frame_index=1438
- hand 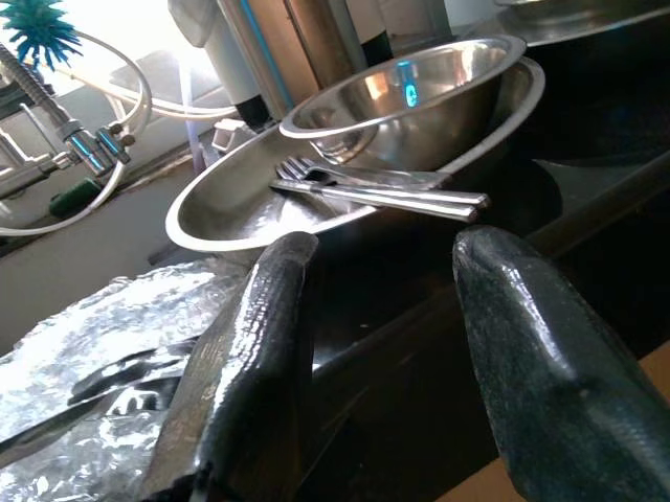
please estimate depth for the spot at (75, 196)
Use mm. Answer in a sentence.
I'd say 518 millimetres.
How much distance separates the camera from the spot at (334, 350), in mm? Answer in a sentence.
I'd say 142 millimetres.
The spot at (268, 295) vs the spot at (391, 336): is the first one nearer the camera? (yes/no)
yes
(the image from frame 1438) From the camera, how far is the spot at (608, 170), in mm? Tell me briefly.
Approximately 175 millimetres.
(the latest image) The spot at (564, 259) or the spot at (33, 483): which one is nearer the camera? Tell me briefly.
Going with the spot at (33, 483).
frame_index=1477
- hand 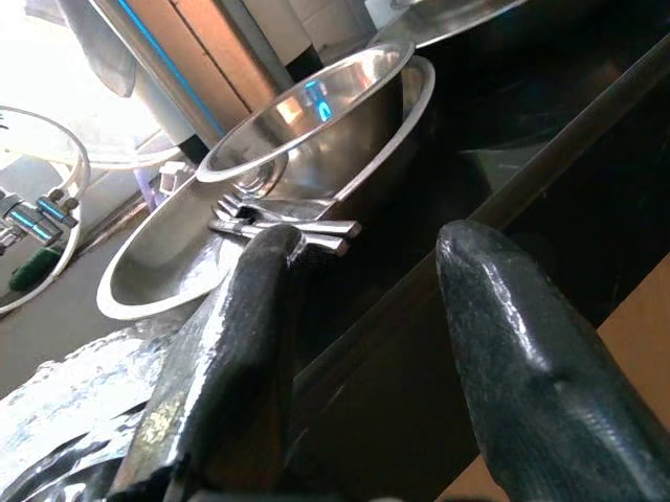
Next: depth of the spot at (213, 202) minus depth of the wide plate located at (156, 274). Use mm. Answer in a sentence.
It's 46 millimetres deeper.
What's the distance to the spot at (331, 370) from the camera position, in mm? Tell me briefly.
Roughly 127 millimetres from the viewpoint.
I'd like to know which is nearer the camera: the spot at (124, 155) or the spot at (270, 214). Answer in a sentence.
That would be the spot at (270, 214).
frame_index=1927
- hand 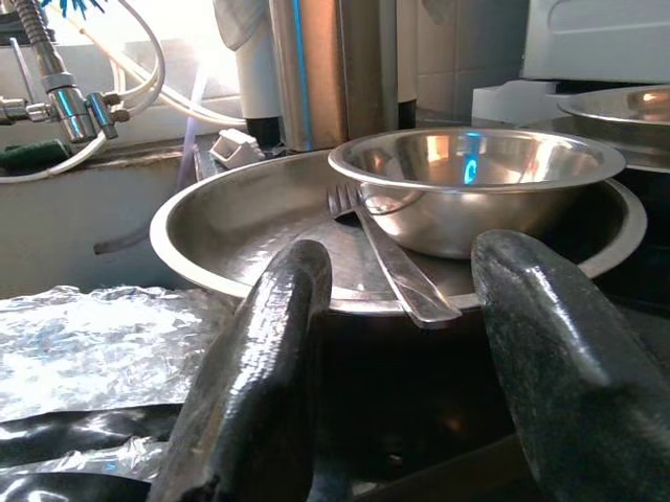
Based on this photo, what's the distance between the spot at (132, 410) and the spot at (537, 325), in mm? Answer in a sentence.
They're about 95 millimetres apart.
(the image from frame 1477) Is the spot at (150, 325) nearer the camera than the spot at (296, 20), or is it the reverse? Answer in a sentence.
The spot at (150, 325) is closer.
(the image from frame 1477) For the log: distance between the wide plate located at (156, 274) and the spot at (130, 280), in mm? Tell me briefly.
approx 16 millimetres
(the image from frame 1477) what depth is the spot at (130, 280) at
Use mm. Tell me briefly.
Estimated at 215 millimetres.
